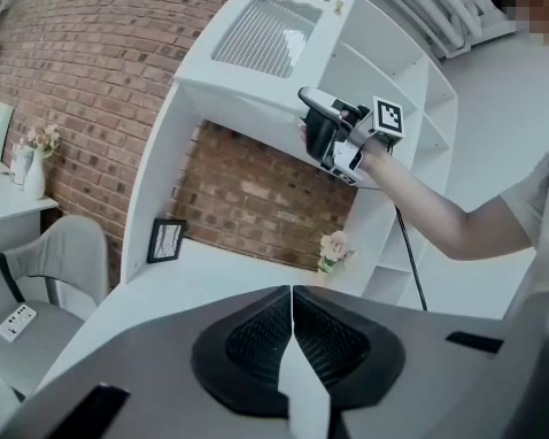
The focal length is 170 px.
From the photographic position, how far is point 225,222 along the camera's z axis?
69.9 centimetres

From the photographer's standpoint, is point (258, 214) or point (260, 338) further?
point (258, 214)

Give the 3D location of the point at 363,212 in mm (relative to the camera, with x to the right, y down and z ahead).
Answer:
(352, -25, 633)

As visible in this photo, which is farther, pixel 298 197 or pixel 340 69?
pixel 298 197

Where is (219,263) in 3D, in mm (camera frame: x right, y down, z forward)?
(-205, 167, 643)

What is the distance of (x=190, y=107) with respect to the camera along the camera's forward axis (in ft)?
1.312

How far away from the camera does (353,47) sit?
0.516 metres

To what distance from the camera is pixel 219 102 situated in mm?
352

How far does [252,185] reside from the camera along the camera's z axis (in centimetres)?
68.3

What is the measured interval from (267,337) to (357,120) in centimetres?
30.7

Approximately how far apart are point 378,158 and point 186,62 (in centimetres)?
44.0

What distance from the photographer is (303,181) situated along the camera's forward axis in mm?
724

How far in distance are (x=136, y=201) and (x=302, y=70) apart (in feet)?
1.580

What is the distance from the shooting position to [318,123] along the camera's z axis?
279mm

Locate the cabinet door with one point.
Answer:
(262, 39)

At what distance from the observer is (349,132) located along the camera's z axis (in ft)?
0.800

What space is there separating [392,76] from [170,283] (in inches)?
48.83

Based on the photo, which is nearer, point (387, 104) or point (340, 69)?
point (387, 104)
